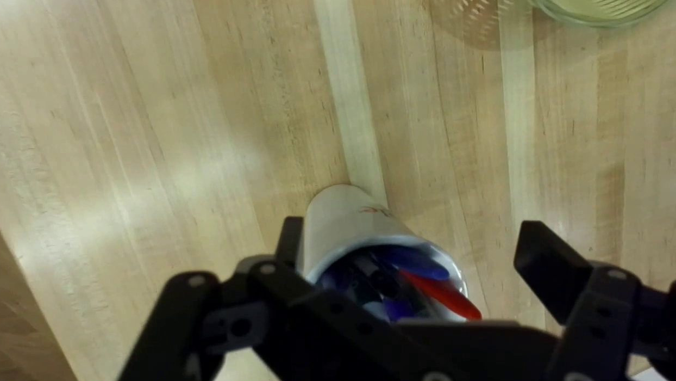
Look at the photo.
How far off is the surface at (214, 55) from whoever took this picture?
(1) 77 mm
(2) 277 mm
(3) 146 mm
2
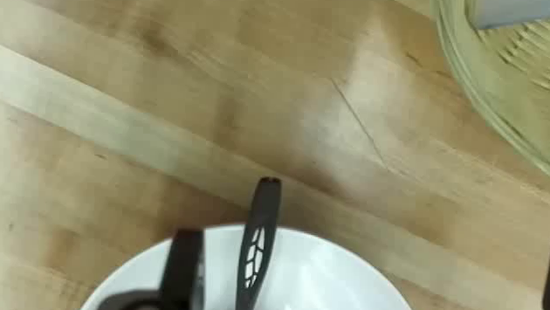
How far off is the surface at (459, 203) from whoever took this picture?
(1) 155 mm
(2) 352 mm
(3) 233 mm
2
